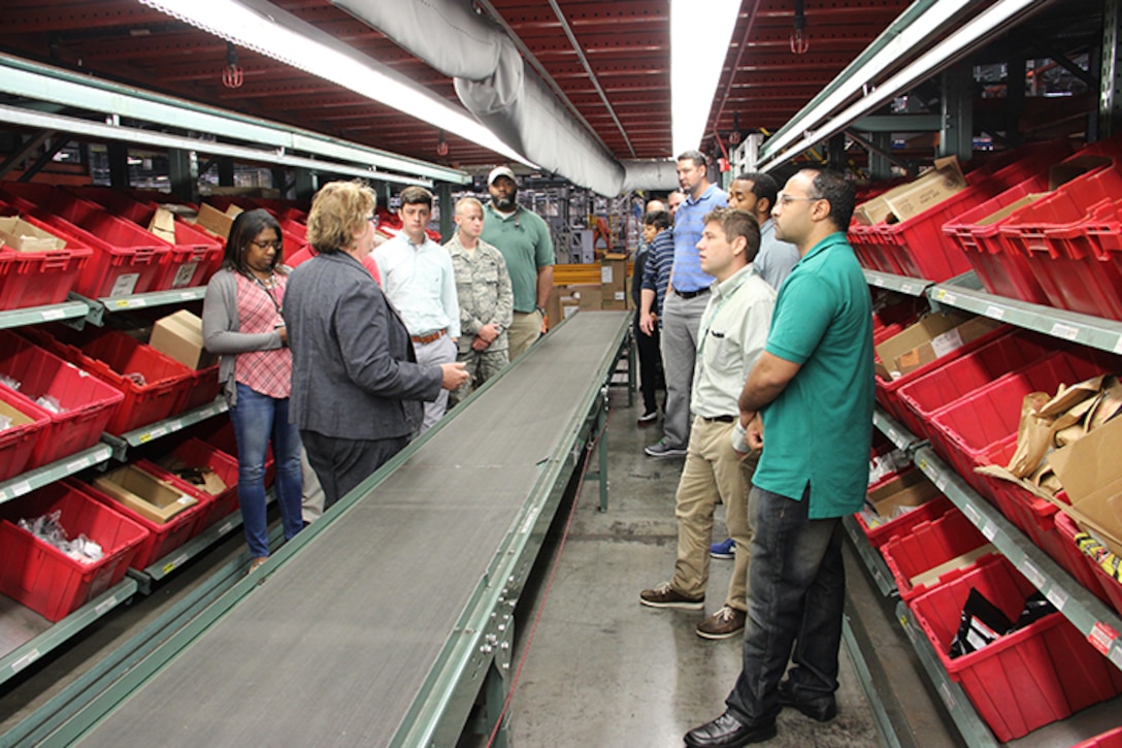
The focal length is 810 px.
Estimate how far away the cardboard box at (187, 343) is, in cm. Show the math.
Edges: (174, 312), (196, 370)
True size ~ 28.1 cm
Apparent size = sqrt((196 - 174)**2 + (370 - 312)**2) = 62 px
Depth = focal length * true size / apparent size = 810 * 28.1 / 62 = 367.1 cm
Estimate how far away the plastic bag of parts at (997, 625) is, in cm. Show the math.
Edges: (948, 655), (1053, 606)
True size ~ 32.4 cm
Apparent size = sqrt((1053 - 948)**2 + (655 - 606)**2) = 116 px
Depth = focal length * true size / apparent size = 810 * 32.4 / 116 = 226.2 cm
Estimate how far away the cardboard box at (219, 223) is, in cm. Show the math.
Edges: (199, 206), (231, 226)
True size ~ 19.4 cm
Apparent size = sqrt((231 - 199)**2 + (226 - 206)**2) = 38 px
Depth = focal length * true size / apparent size = 810 * 19.4 / 38 = 413.5 cm
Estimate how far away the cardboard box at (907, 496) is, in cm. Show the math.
Edges: (866, 507), (925, 476)
True size ~ 27.6 cm
Apparent size = sqrt((925 - 866)**2 + (507 - 476)**2) = 67 px
Depth = focal length * true size / apparent size = 810 * 27.6 / 67 = 333.7 cm
